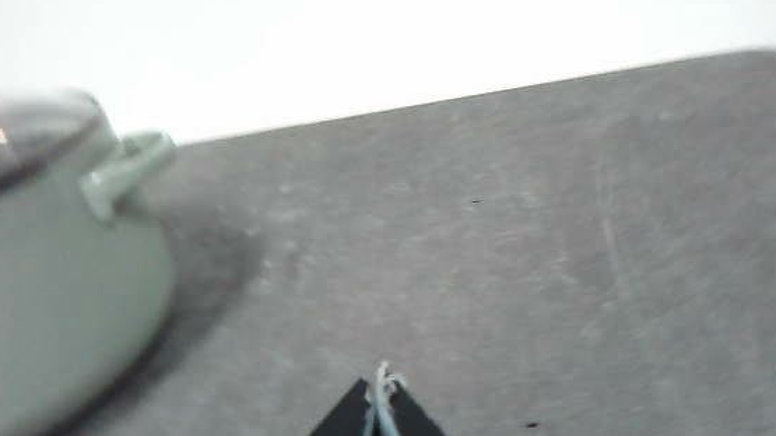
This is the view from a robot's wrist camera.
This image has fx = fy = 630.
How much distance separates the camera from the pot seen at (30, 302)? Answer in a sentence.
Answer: The estimated depth of the pot seen at (30, 302) from the camera is 0.301 m.
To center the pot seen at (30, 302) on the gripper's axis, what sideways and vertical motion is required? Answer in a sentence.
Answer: The in-plane displacement from the gripper axis to the pot seen at (30, 302) amounts to 0.167 m to the left and 0.051 m down.
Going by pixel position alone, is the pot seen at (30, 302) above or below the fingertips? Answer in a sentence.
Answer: The pot seen at (30, 302) appears above the fingertips in the shot.
